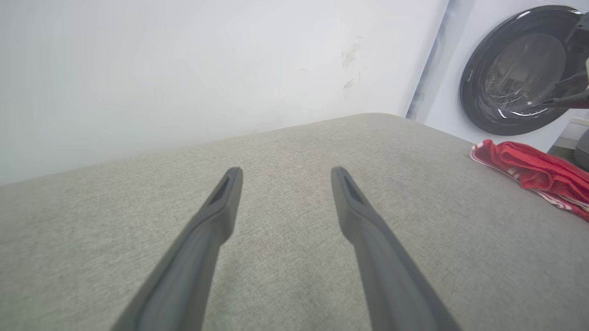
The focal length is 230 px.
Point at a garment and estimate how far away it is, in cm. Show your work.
Position in the image: (534, 170)
Endpoints: (528, 189), (546, 154)
Span in the image = √((546 - 528)² + (189 - 154)²) = 39 px
True span ≈ 5.6 cm
Distance = focal length · true span / span in the image = 230 · 5.6 / 39 = 33.0 cm
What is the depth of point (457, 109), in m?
0.97
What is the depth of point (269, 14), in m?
0.49
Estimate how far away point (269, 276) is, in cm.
15.7
